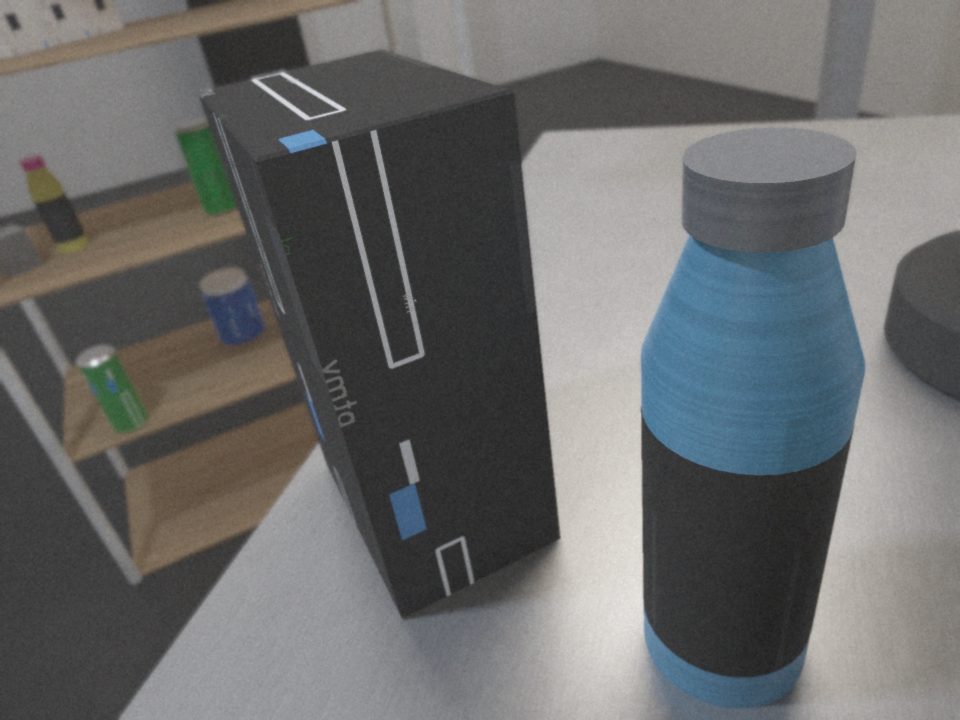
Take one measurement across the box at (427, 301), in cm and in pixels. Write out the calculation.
Physical size ≈ 17.4 cm
Endpoints: (343, 58), (517, 559)
Size in pixels = √((517 - 343)² + (559 - 58)²) = 530 px
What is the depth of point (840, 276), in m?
0.136
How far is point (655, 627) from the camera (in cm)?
19.8
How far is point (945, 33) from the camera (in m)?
2.270
